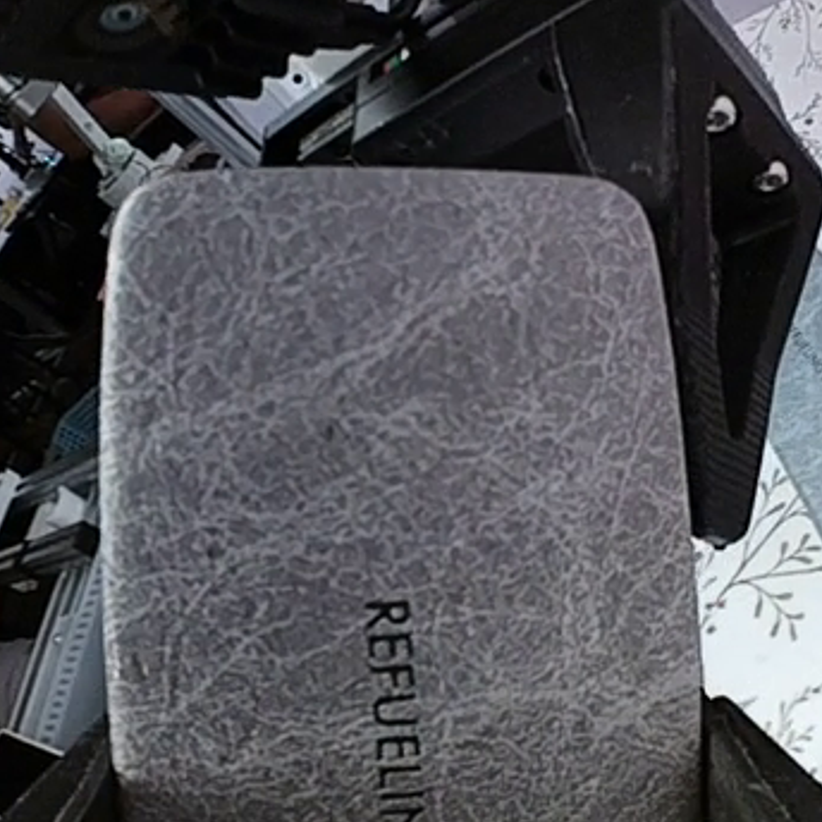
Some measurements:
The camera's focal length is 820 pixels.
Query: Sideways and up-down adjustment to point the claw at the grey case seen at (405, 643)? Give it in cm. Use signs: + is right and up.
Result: [-0.2, 2.5]
